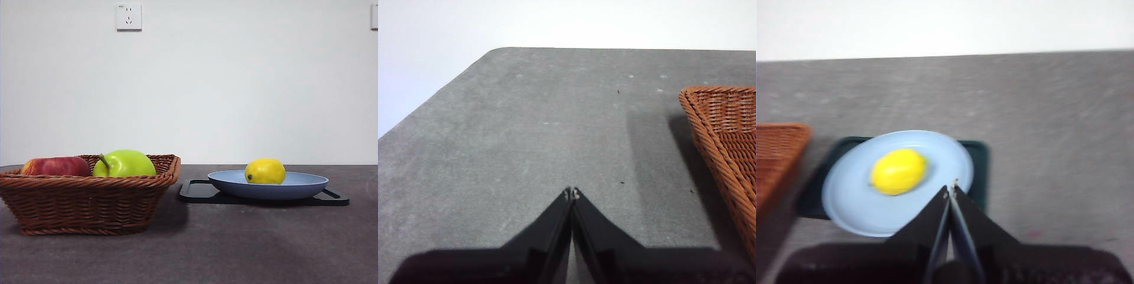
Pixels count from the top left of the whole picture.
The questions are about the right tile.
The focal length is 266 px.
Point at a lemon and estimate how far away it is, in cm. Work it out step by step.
Position in the image: (898, 170)
Opposite edges: (878, 190), (918, 153)
Size in the image = √((918 − 878)² + (190 − 153)²) = 54 px
Actual size ≈ 7.2 cm
Distance = focal length × actual size ÷ size in the image = 266 × 7.2 ÷ 54 = 35.5 cm
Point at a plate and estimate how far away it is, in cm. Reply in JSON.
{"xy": [851, 202], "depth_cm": 36.2}
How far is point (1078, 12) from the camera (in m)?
0.64
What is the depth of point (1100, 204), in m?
0.35
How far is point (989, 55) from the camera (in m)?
0.73
